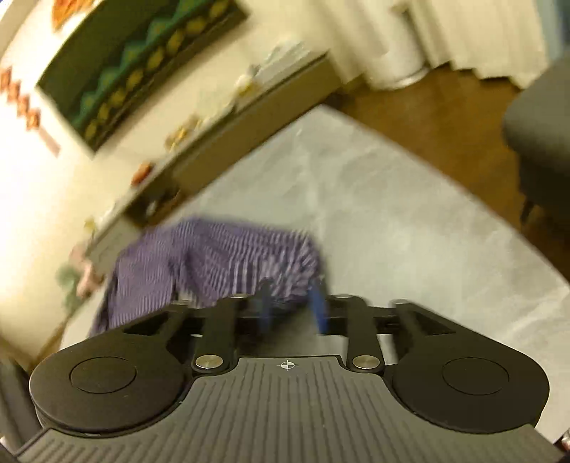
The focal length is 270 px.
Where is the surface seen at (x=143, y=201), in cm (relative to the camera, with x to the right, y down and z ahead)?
(-109.0, -21.5, 174.8)

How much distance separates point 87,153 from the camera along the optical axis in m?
1.496

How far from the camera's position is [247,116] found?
1.413m

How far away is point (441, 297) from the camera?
174 mm

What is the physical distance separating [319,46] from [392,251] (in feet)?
6.003

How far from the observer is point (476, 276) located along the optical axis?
166 mm

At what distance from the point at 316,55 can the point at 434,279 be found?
163.1cm

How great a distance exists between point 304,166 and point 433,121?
1.086m

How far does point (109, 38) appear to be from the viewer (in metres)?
1.048

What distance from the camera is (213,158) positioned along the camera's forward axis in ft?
4.902

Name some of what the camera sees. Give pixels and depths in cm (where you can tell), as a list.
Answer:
- long low sideboard [249,117]: 141.7 cm
- dark grey seat [541,135]
- grey marble table [392,220]: 24.8 cm
- purple striped shirt [213,256]

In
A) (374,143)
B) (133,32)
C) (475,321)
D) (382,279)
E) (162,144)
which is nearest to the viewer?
(475,321)

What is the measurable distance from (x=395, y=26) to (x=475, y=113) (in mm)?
705

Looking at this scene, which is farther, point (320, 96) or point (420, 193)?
point (320, 96)

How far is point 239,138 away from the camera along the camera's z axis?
146.9 centimetres

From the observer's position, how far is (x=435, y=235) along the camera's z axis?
0.687ft

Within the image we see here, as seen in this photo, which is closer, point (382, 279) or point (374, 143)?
point (382, 279)

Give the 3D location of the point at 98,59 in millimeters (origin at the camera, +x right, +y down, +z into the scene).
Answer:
(-1229, -1099, 1099)
